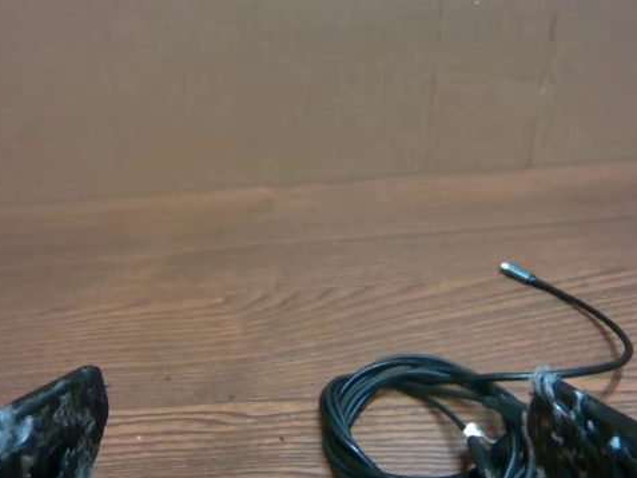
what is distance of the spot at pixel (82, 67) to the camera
53.2 cm

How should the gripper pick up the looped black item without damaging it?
Grip the bundled loops gently; don't pull the end

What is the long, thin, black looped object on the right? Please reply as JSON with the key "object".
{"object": "coiled cable"}

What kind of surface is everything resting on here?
A brown wood-grain surface

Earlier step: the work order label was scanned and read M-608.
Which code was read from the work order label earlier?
M-608

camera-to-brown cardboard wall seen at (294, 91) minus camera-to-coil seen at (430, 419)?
27.9 cm

